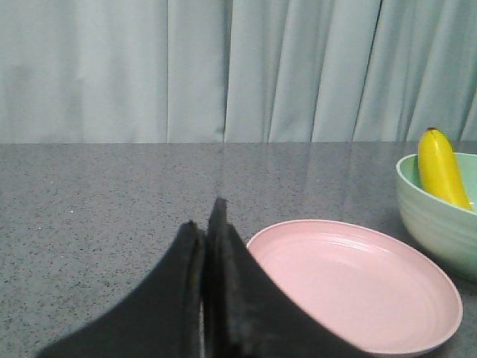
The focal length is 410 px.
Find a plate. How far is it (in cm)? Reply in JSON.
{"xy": [361, 282], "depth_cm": 40.8}
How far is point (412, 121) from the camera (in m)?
0.897
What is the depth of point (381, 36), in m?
0.809
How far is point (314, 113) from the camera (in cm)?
86.2
